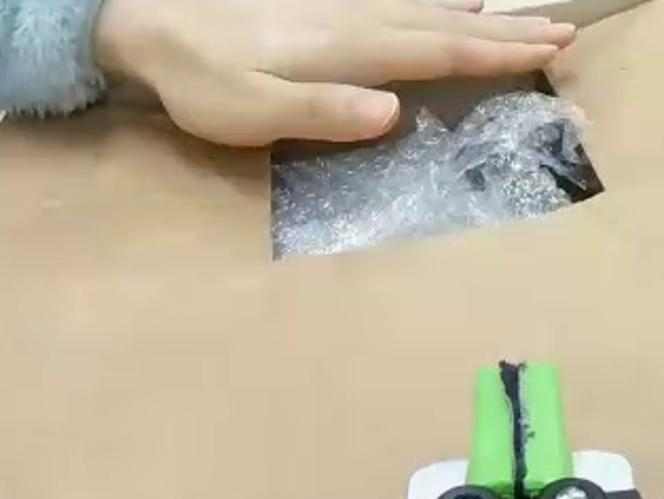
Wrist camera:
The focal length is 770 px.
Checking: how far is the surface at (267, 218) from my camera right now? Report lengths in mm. 235
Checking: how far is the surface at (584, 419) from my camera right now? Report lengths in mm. 152
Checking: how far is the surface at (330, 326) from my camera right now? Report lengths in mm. 186
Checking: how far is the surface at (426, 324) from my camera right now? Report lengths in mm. 181
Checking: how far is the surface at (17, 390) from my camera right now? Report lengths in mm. 189
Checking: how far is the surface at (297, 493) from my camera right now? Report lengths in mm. 152
